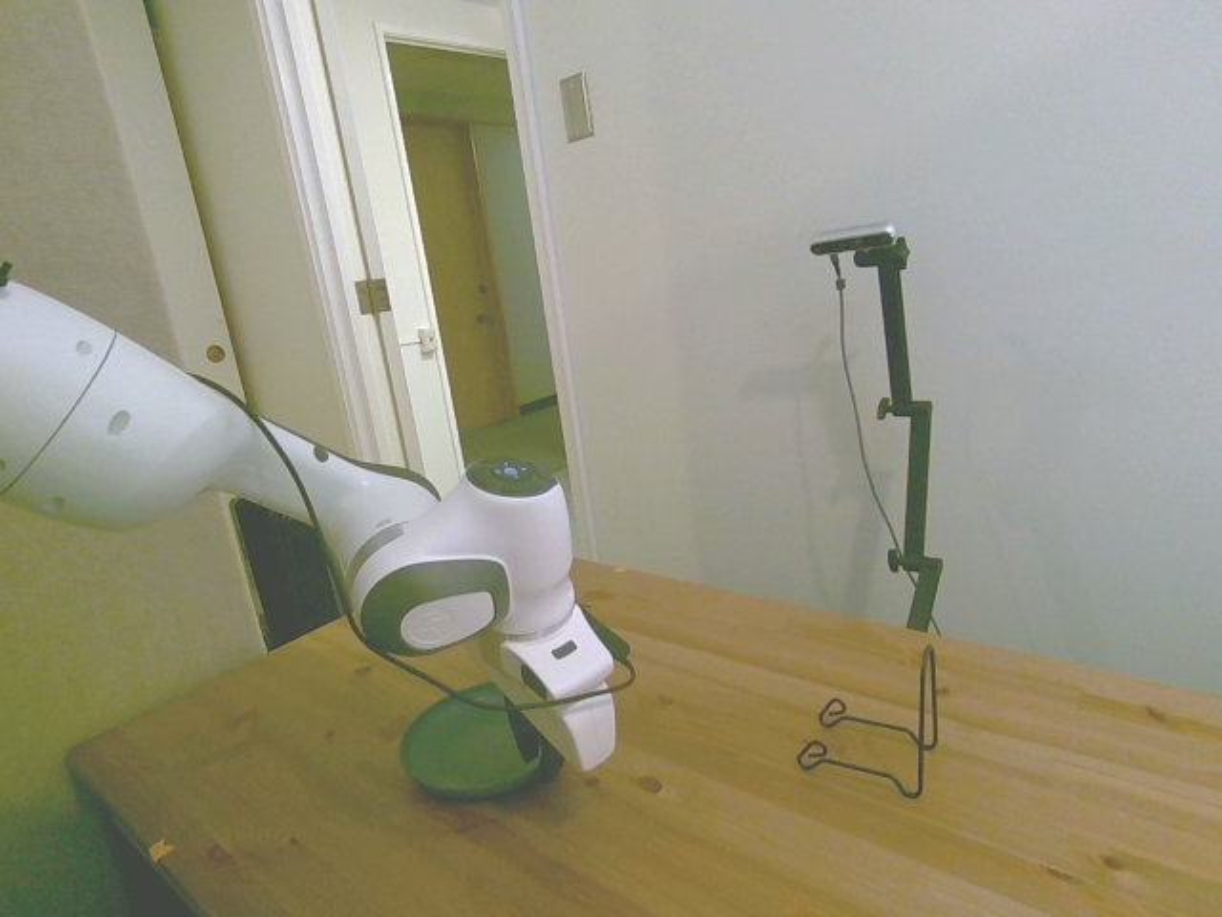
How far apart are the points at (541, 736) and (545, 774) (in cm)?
5.3
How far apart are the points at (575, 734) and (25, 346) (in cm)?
44.8
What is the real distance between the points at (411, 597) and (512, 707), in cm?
25.2
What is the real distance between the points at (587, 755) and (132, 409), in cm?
42.0
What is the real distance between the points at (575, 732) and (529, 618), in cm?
9.9
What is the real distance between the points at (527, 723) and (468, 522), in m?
0.28
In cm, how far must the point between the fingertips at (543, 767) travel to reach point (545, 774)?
3.0
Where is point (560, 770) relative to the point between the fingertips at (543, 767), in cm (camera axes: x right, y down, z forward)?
1.9, -0.7, -2.6
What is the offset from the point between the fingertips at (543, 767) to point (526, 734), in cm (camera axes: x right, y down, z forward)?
-1.6, -3.6, -0.8
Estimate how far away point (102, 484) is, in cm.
40.1
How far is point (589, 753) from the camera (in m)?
0.62
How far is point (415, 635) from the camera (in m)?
0.55
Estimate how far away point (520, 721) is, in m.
0.73
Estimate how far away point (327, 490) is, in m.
0.60
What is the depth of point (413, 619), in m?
0.54
